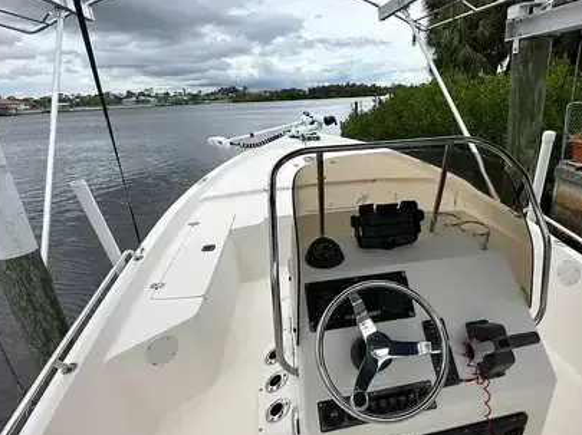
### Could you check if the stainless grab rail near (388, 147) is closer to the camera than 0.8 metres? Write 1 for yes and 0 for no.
0

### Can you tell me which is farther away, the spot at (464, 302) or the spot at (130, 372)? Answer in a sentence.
The spot at (130, 372) sits farther back.

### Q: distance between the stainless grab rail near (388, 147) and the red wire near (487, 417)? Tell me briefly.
~0.99 metres

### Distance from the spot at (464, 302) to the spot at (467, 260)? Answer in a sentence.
That's roughly 0.17 metres.

